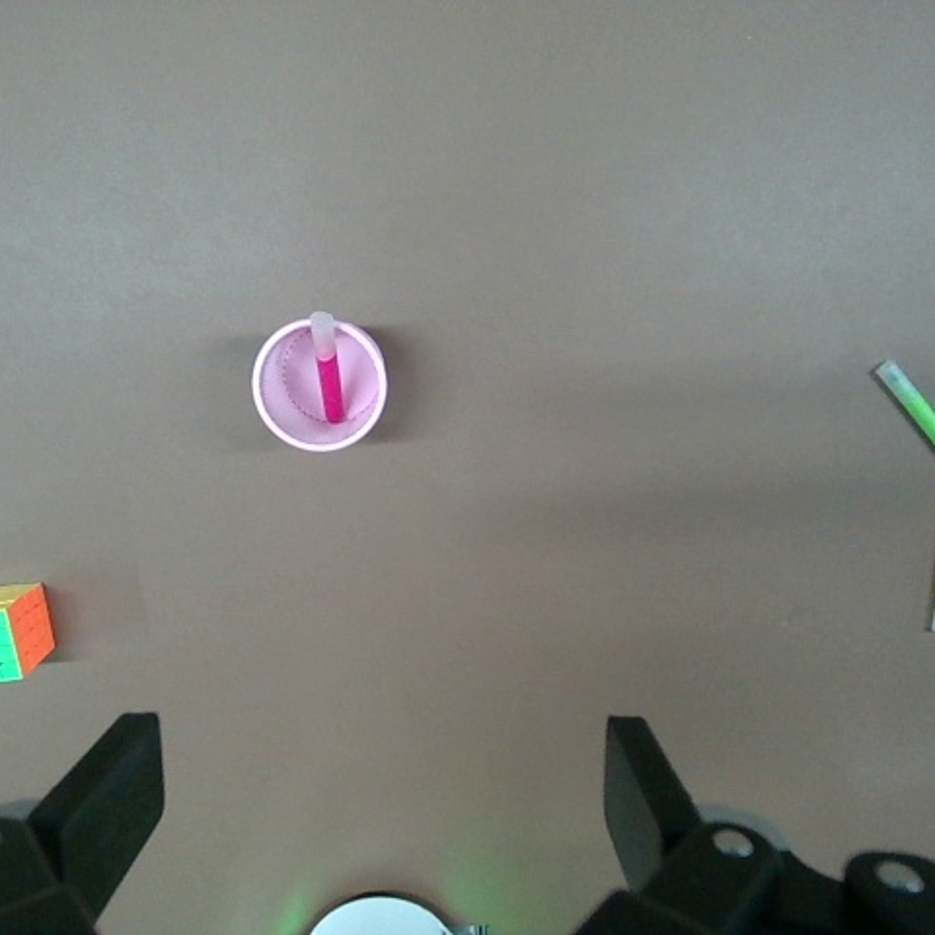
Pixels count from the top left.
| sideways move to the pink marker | Left: 0.06 m. |
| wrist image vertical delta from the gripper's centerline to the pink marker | Up: 0.13 m. |
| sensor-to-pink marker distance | 0.48 m. |
